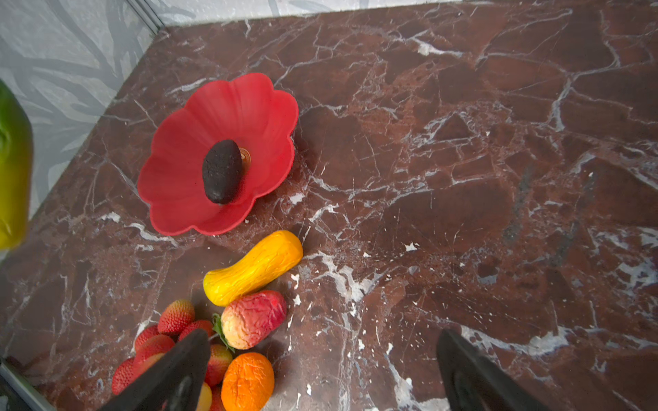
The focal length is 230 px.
Q: A caption banner slides in from one edge of the photo. From which edge, bottom or top, must it come to cover the dark avocado before the gourd?
A: top
Q: Pushing it away from the image centre, which direction does the dark avocado go: right or left?
A: left
Q: Suppose the image is cut down the middle and the two halves trade places. Would the dark avocado then sit in the right-hand half?
A: yes
